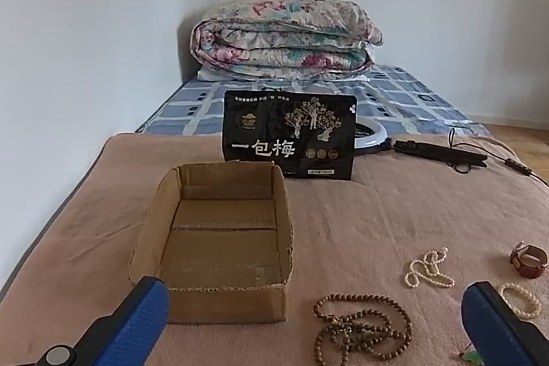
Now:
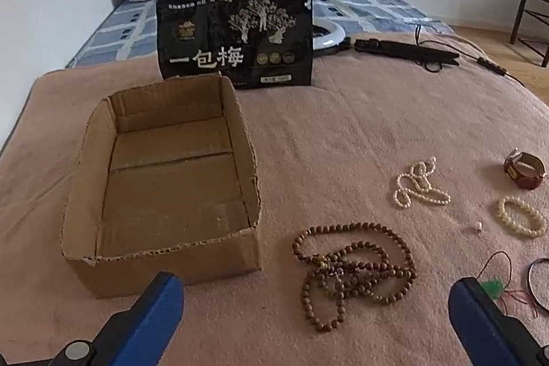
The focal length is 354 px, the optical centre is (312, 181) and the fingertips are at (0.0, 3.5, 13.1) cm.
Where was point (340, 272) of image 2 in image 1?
[349, 329]
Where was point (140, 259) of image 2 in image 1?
[190, 293]
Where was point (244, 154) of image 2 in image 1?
[285, 229]
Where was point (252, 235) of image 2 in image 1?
[282, 289]
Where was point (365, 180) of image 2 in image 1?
[383, 262]
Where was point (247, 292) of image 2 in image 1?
[271, 335]
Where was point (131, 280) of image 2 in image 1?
[181, 310]
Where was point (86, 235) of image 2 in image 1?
[148, 271]
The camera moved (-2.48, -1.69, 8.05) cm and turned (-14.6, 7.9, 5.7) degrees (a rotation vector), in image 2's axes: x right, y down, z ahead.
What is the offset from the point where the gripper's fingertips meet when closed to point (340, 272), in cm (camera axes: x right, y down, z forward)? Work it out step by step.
Match in image 1: (349, 329)
Lens distortion: too large to triangulate
Depth ~ 28.8 cm
Right of the camera ~ 2.4 cm
Down from the camera ~ 7.6 cm
Offset = (right, down, depth) - fingertips = (2.4, 7.6, 28.8) - (0.0, 3.5, 13.1) = (2.4, 4.1, 15.7) cm
Would closing now pinch that exact spot? no
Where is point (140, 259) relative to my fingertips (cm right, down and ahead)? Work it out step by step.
Match in image 1: (190, 293)
Lens distortion: too large to triangulate
Depth ~ 22.8 cm
Right of the camera ~ -12.3 cm
Down from the camera ~ 5.6 cm
Offset = (right, down, depth) - fingertips = (-12.3, 5.6, 22.8) - (0.0, 3.5, 13.1) = (-12.3, 2.1, 9.7) cm
Would closing now pinch that exact spot? no
